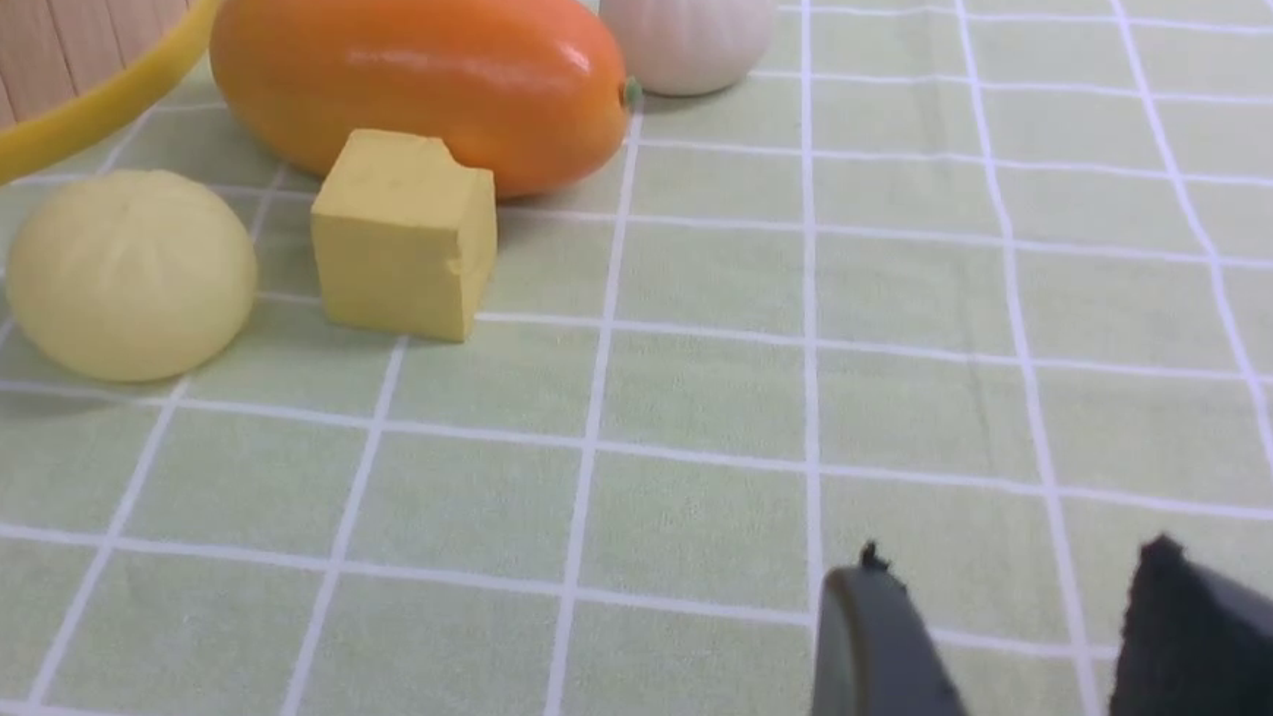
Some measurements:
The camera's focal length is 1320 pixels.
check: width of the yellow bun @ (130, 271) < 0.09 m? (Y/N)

Y

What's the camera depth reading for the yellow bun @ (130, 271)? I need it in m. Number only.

0.287

